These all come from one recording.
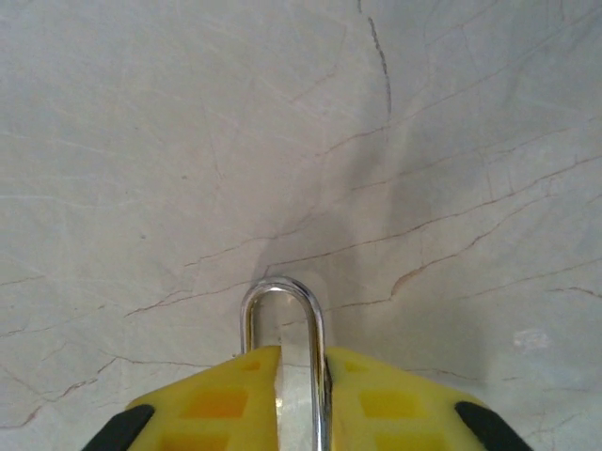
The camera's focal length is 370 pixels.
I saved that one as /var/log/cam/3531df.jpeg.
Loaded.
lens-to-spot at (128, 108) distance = 0.11 m
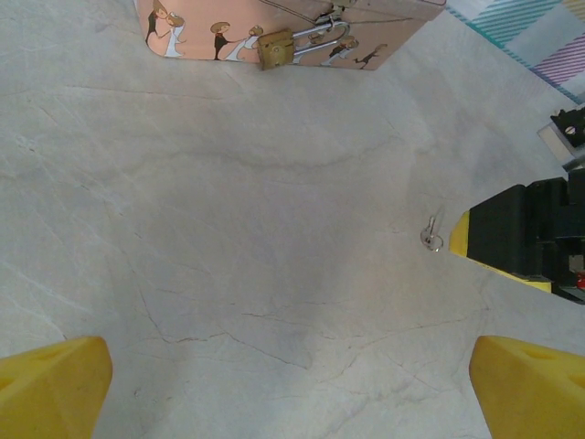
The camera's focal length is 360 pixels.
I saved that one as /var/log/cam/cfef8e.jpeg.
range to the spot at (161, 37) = 0.24 m
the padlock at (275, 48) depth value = 0.26 m
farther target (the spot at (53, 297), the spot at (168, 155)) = the spot at (168, 155)
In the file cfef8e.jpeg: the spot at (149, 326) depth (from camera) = 0.19 m
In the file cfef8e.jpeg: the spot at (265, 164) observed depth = 0.27 m
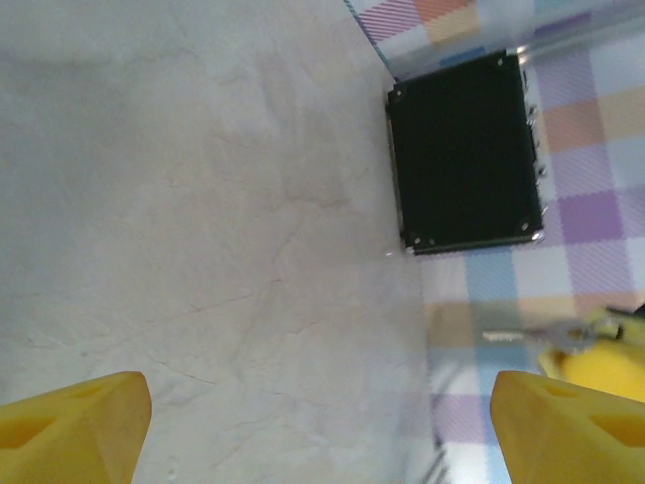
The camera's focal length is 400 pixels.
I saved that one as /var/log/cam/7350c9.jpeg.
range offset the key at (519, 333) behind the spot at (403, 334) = 0.10 m
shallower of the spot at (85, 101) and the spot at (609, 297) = the spot at (85, 101)
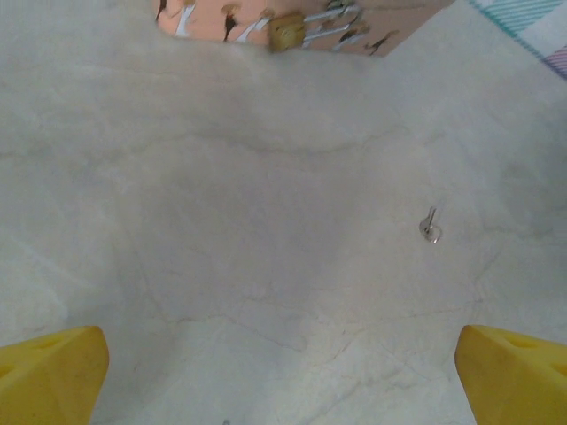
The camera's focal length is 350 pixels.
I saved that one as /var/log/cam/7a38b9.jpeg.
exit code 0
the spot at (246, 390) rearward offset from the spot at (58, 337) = 0.12 m
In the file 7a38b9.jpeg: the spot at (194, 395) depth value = 0.19 m
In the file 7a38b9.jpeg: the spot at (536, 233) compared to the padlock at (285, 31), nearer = the padlock at (285, 31)
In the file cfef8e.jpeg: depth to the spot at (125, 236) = 0.20 m
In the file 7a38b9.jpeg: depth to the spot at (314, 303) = 0.24 m
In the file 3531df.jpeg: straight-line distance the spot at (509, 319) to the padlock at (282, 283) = 0.06 m
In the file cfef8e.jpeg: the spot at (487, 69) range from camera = 0.52 m
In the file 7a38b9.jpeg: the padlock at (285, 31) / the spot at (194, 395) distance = 0.25 m
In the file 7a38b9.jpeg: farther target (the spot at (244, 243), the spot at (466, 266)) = the spot at (466, 266)
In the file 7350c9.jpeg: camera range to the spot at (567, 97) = 0.73 m
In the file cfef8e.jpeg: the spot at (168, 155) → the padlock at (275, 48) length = 0.11 m
